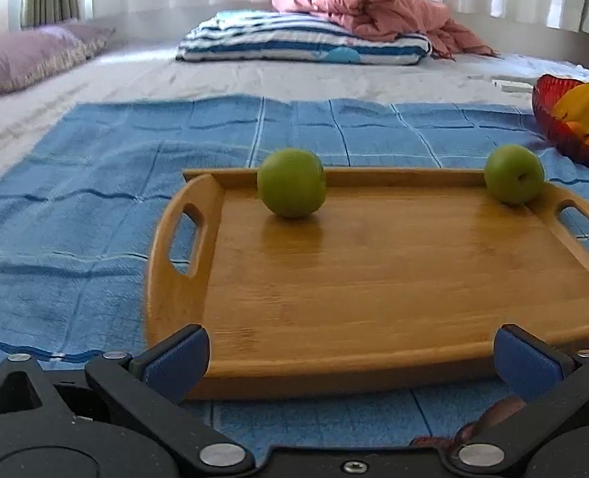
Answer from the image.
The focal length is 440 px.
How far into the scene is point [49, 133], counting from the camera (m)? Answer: 0.535
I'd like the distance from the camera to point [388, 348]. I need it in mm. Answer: 247
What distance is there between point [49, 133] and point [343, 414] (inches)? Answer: 21.3
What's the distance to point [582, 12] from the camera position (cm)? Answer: 145.9
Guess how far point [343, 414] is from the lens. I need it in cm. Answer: 21.3
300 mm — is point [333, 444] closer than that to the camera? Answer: yes
